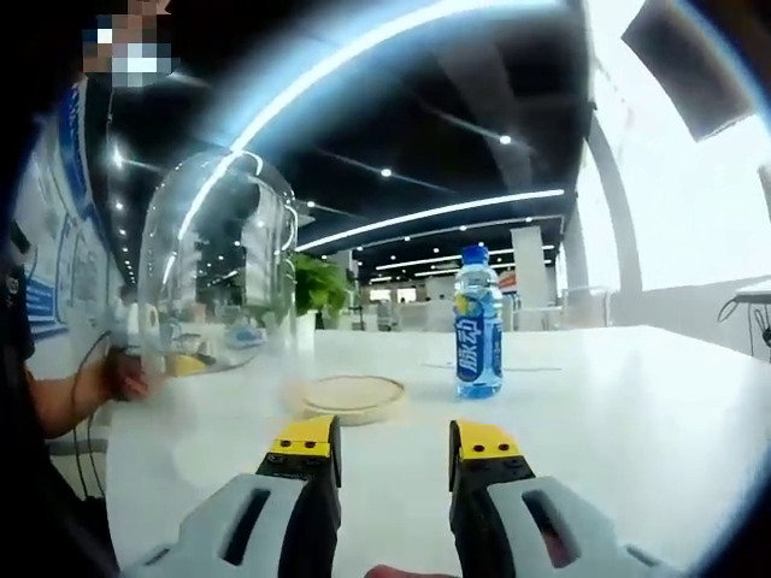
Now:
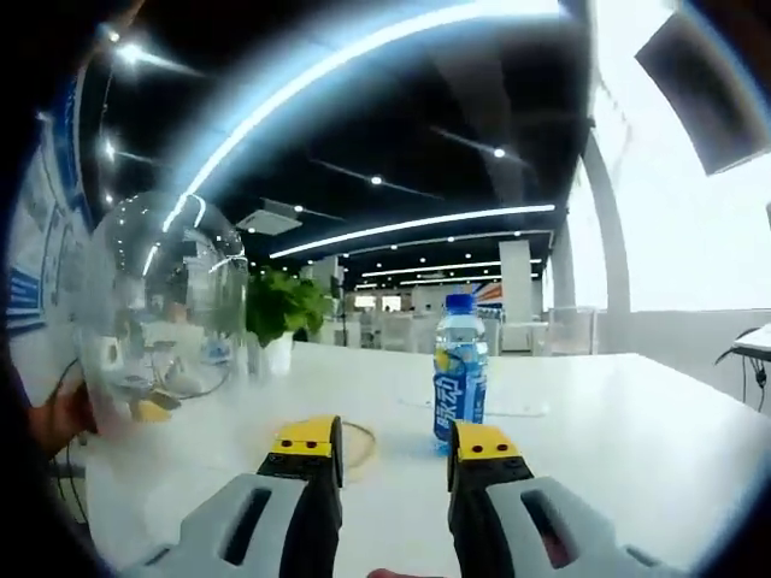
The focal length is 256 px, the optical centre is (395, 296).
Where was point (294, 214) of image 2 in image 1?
[307, 211]
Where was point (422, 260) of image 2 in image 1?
[435, 250]
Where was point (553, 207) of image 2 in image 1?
[562, 192]
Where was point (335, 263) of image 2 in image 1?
[349, 256]
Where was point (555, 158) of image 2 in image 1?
[560, 143]
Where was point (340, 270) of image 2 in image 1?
[354, 263]
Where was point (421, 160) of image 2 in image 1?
[428, 151]
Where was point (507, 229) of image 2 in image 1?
[518, 216]
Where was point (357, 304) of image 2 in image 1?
[372, 297]
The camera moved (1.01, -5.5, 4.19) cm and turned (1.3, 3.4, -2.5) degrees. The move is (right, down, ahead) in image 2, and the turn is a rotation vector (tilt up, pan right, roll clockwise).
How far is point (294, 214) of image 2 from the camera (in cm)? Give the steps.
Same point in image 1: (307, 211)
Lens distortion: too large to triangulate
Depth ≈ 384.1 cm
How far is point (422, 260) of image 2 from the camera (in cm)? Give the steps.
Same point in image 1: (435, 250)
Lens distortion: small
With the camera's turn undone = (435, 250) rotated by (-1.3, -3.4, 2.5) degrees = (421, 258)
Disparity in y = 258 - 260 = -2 px, too small to triangulate
Depth ≈ 532.0 cm
